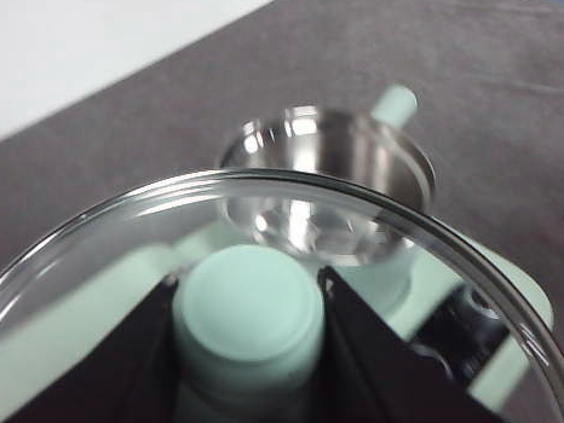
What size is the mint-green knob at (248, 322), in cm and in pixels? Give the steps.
Physical size ≈ 3.1 cm
Endpoints: (248, 245), (248, 403)
Size in the image = 403 - 245 = 158 px
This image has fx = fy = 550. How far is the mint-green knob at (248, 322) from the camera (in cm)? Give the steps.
Depth = focal length · physical size / size in the image = 550 · 3.1 / 158 = 10.8 cm
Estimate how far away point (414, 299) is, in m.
0.413
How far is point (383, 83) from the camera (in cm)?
71.5
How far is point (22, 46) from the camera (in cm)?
63.1
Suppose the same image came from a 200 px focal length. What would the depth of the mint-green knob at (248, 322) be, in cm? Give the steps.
Depth = focal length · physical size / size in the image = 200 · 3.1 / 158 = 3.9 cm
